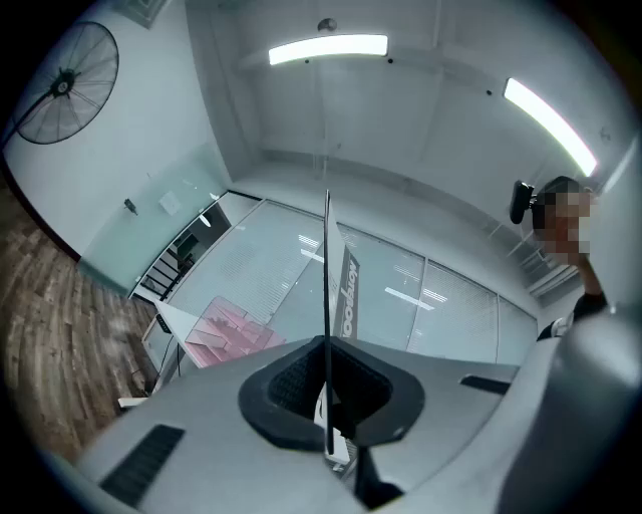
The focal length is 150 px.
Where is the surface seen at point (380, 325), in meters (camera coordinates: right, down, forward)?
(0.451, 0.532, 1.088)

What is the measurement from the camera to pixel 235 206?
2.46 metres

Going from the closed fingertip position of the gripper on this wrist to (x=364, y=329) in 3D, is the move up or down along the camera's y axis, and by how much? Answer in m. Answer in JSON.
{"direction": "down", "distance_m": 0.500}

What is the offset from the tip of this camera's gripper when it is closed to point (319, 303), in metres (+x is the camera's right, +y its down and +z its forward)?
(-0.037, 0.323, 1.102)

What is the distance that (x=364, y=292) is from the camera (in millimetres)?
1245

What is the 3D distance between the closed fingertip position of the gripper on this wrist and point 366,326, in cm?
114.3

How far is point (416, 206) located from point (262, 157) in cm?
295.3

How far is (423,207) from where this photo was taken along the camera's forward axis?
1.84 meters

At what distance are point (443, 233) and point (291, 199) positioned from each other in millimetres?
2013

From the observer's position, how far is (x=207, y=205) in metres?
2.00

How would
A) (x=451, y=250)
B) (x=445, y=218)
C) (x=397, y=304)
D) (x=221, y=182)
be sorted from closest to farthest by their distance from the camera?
(x=397, y=304), (x=451, y=250), (x=445, y=218), (x=221, y=182)

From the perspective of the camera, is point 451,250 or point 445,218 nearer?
point 451,250

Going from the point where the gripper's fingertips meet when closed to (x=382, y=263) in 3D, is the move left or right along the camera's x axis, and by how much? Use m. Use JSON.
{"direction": "right", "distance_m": 0.560}

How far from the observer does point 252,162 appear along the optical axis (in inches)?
97.18

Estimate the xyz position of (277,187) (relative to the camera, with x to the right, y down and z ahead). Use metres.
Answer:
(-0.691, -1.071, 2.119)

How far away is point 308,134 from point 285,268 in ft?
6.81

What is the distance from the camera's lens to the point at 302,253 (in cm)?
149.7

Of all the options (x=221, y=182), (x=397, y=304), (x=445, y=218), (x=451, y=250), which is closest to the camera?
(x=397, y=304)

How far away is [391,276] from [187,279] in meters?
2.10

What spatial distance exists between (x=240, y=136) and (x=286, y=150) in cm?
84.0

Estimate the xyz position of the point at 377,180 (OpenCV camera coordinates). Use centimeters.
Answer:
(81.8, -116.8, 205.7)

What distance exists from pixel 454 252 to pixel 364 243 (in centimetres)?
109.3

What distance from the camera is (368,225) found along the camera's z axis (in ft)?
5.39

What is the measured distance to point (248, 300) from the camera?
1.23 meters

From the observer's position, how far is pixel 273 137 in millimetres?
2205

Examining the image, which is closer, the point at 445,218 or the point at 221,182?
the point at 445,218

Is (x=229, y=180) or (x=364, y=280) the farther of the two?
(x=229, y=180)
